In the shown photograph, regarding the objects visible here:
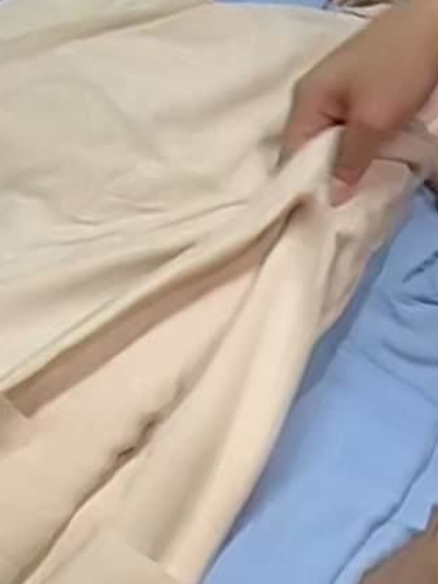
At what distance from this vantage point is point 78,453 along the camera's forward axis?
365mm

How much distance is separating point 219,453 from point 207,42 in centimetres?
24.1

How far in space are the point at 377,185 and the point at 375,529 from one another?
170 millimetres

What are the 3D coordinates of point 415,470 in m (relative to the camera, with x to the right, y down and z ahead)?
(0.097, 0.088, 0.454)

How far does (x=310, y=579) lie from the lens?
372mm

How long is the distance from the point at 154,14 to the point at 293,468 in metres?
0.256

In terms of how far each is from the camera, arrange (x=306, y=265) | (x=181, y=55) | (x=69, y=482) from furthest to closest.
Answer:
1. (x=181, y=55)
2. (x=306, y=265)
3. (x=69, y=482)

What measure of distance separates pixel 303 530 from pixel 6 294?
16.6cm

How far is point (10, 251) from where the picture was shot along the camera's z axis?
0.445 m

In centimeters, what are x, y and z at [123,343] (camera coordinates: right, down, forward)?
(-4.0, 2.1, 39.5)

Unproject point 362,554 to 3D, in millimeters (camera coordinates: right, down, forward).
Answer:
(61, 110, 390)

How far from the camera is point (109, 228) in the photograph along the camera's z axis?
1.491ft

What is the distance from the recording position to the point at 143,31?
1.646 ft

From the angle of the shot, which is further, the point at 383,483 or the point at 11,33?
the point at 11,33

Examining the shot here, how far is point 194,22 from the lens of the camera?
50.7 centimetres

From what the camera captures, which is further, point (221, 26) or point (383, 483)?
point (221, 26)

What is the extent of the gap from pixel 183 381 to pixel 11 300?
3.43 inches

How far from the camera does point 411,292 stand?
488 mm

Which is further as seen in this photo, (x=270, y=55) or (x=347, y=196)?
(x=270, y=55)

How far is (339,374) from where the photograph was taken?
0.469 meters

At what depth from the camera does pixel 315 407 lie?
0.457 metres

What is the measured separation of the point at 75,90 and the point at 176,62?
0.056m

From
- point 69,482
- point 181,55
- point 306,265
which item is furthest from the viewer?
point 181,55
